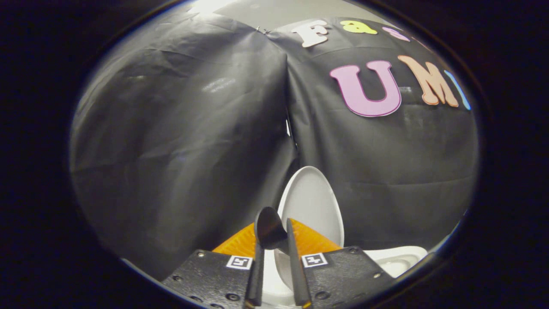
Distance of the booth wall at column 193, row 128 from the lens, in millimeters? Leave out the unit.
276
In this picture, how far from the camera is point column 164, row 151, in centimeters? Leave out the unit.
22.9
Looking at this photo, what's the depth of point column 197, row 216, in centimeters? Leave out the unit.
24.7
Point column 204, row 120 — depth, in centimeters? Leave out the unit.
29.5
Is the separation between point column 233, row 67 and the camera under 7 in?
no
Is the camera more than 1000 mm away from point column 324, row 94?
no
